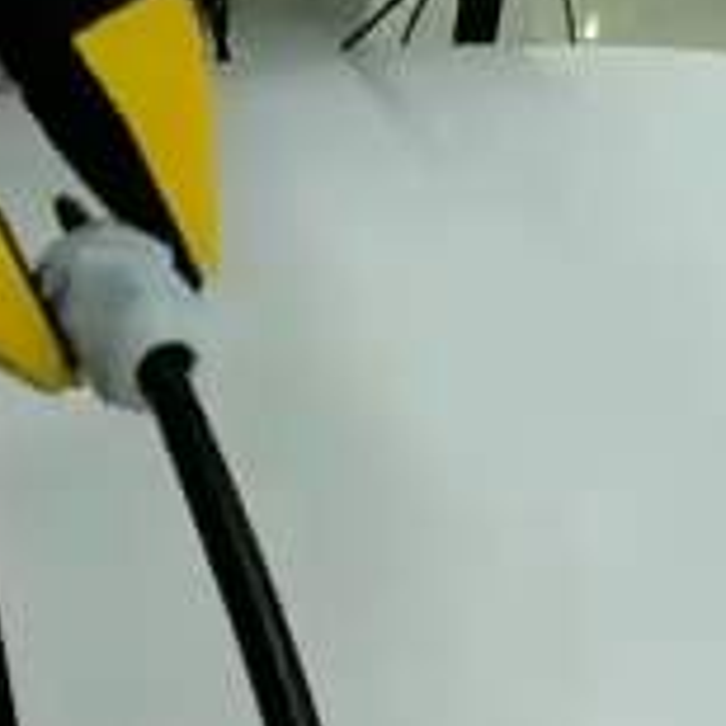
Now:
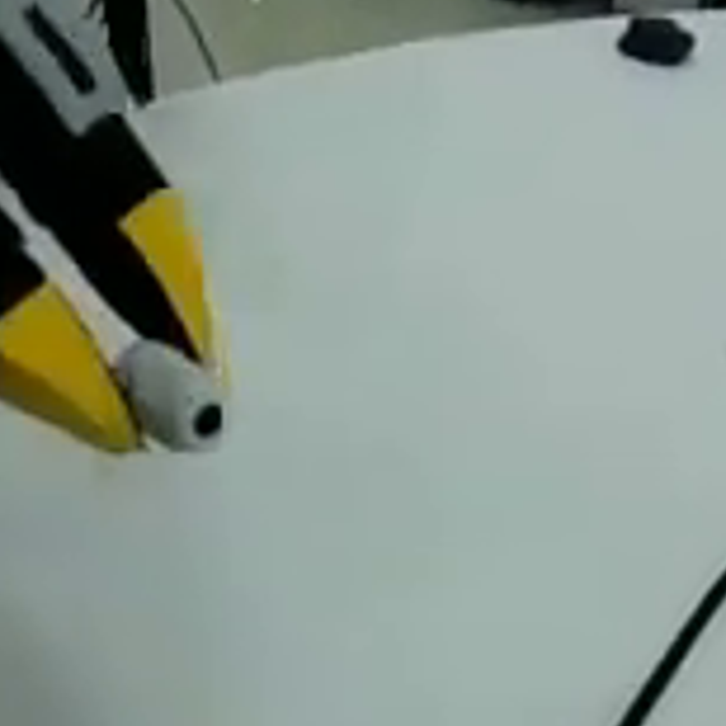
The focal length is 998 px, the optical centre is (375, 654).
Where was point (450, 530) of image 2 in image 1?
out of view
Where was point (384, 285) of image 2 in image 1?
[720, 346]
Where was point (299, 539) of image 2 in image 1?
[565, 651]
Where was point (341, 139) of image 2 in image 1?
[698, 149]
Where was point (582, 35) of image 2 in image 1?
out of view
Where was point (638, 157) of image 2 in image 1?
out of view
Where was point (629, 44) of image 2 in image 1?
out of view
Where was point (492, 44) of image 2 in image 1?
out of view
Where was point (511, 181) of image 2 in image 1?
out of view
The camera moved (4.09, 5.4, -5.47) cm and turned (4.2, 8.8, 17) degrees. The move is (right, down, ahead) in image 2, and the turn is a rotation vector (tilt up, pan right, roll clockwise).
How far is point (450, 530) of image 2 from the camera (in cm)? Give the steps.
In image 1: out of view, so can't triangulate
Estimated depth ≈ 37.7 cm
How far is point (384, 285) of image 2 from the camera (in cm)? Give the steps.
In image 1: (720, 346)
Lens distortion: too large to triangulate
Estimated depth ≈ 47.8 cm
